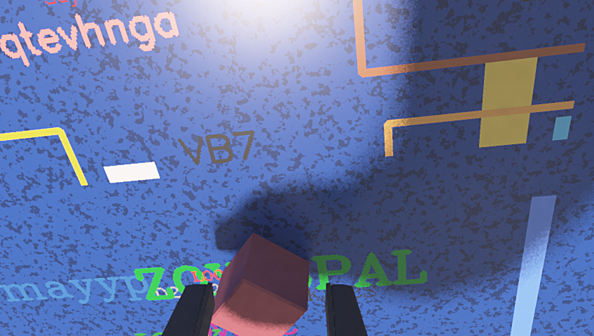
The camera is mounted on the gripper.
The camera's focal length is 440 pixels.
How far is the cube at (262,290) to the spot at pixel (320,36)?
8.3 cm

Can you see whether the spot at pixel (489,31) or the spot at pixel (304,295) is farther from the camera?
the spot at pixel (304,295)

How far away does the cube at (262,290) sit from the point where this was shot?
14.5 cm

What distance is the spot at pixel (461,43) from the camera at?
12.6 cm

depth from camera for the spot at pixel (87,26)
12.9 cm

